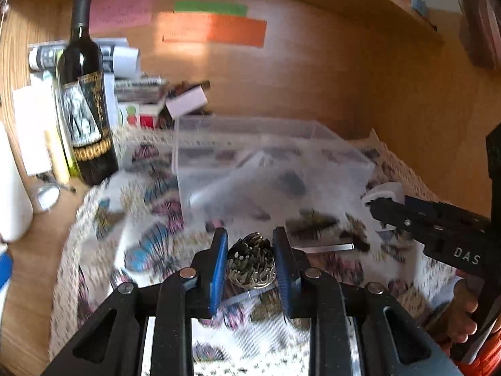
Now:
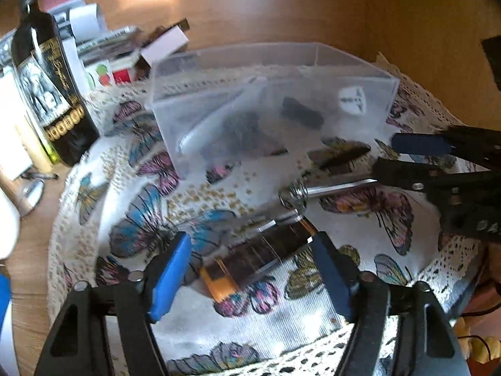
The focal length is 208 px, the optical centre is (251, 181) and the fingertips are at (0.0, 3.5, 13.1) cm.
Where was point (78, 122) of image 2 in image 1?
[104, 152]
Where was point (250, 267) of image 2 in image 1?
[227, 294]
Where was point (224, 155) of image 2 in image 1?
[221, 213]
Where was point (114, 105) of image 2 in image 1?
[135, 144]
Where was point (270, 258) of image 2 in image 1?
[242, 291]
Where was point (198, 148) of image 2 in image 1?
[203, 205]
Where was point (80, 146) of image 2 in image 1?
[101, 170]
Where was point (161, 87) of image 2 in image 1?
[178, 140]
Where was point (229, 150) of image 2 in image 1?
[225, 210]
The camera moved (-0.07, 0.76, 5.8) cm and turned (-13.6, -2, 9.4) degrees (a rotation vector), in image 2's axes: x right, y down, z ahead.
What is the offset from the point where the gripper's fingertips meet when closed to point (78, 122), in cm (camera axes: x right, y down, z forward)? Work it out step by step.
Same point in image 1: (104, 152)
Lens distortion: too large to triangulate
Estimated depth ~ 18.0 cm
Right of the camera ~ -21.1 cm
Down from the camera ~ -7.2 cm
From the fingertips = (right, down, depth) - fingertips = (-21.1, -7.2, 18.0) - (0.0, 3.5, 13.1) = (-21.1, -10.7, 4.9) cm
If I closed now, would that point be between the fingertips? no
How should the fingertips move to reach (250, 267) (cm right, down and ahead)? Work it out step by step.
Same point in image 1: (227, 294)
Lens distortion: too large to triangulate
Estimated depth ~ 11.2 cm
Right of the camera ~ 0.0 cm
Down from the camera ~ 5.0 cm
From the fingertips = (right, down, depth) - fingertips = (0.0, 5.0, 11.2) - (0.0, 3.5, 13.1) = (0.0, 1.5, -1.9) cm
If I closed now, would that point be between the fingertips? yes
